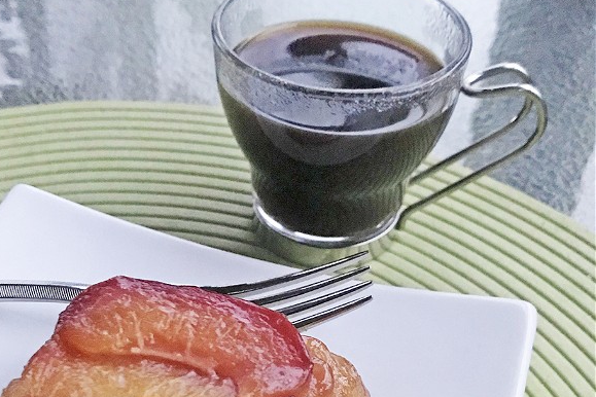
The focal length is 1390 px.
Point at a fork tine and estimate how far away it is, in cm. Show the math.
Pixel: (285, 278)
Opposite edges: (207, 290), (367, 253)
Size in pixels = sqrt((367 - 207)^2 + (290 - 253)^2) = 164 px
Real size ≈ 3.6 cm
Depth = focal length * real size / size in pixels = 1390 * 3.6 / 164 = 30.5 cm
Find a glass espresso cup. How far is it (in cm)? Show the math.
Pixel: (345, 98)
Opposite edges: (218, 85), (546, 116)
Size in pixels = sqrt((546 - 218)^2 + (116 - 85)^2) = 329 px
Real size ≈ 8.2 cm
Depth = focal length * real size / size in pixels = 1390 * 8.2 / 329 = 34.6 cm
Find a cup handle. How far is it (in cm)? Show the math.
Pixel: (521, 115)
Opposite edges: (399, 226), (529, 78)
Size in pixels = sqrt((529 - 399)^2 + (226 - 78)^2) = 197 px
Real size ≈ 4.9 cm
Depth = focal length * real size / size in pixels = 1390 * 4.9 / 197 = 34.6 cm
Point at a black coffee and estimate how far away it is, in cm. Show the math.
Pixel: (326, 141)
Opposite edges: (324, 236), (343, 24)
Size in pixels = sqrt((343 - 324)^2 + (236 - 24)^2) = 213 px
Real size ≈ 5.3 cm
Depth = focal length * real size / size in pixels = 1390 * 5.3 / 213 = 34.6 cm
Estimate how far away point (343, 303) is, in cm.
30.1
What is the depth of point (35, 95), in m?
0.415
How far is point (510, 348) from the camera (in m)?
0.295
